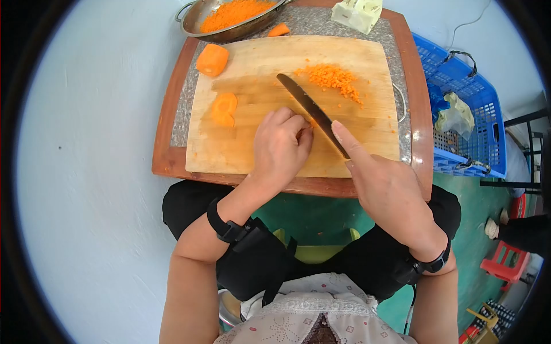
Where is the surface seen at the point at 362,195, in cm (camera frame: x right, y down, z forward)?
(8.0, 2.4, 17.5)

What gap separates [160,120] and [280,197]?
1.718 ft

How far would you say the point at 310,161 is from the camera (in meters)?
0.27

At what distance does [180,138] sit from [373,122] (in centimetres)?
36.3

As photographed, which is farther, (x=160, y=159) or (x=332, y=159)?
(x=160, y=159)

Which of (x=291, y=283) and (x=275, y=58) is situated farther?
(x=291, y=283)

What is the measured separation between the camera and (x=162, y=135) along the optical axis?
315mm

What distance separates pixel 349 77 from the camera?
254 mm

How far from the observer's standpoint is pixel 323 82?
0.853 feet

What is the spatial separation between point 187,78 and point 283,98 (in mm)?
242

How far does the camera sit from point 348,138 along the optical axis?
177 mm

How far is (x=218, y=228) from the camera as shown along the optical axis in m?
0.23

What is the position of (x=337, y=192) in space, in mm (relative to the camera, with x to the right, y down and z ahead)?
(84, 31, 282)

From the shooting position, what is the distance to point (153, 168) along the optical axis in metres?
0.32

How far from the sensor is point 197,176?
1.002ft

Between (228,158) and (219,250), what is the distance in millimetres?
150

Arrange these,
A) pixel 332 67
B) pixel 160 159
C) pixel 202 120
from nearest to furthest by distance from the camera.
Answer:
pixel 332 67, pixel 202 120, pixel 160 159

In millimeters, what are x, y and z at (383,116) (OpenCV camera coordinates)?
(160, -95, 252)

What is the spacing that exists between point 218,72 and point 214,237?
0.925ft

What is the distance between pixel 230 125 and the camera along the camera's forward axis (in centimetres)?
27.9

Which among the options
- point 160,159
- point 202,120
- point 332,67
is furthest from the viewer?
point 160,159

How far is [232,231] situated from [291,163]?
0.424ft

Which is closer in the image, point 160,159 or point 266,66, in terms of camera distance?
point 266,66
